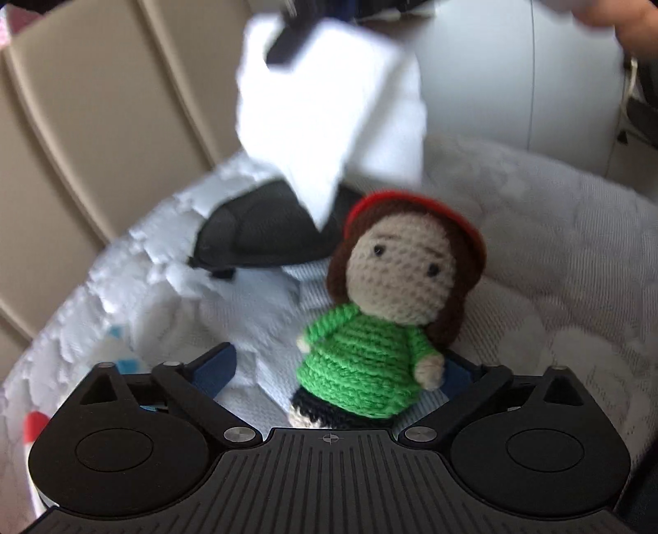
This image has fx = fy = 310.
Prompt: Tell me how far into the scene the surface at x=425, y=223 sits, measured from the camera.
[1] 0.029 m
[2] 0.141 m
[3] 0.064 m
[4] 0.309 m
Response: 2

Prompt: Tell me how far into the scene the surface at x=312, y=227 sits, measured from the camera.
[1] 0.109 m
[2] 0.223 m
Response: 2

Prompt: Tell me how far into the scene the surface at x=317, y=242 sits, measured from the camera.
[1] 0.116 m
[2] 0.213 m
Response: 2

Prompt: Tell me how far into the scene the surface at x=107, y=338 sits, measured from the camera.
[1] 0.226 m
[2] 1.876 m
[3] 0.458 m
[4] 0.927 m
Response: 1

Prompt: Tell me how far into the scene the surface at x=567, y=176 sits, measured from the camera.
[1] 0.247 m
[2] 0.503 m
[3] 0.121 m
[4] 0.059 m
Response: 1

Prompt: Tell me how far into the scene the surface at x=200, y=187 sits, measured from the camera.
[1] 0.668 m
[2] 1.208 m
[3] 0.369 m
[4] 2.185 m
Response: 3

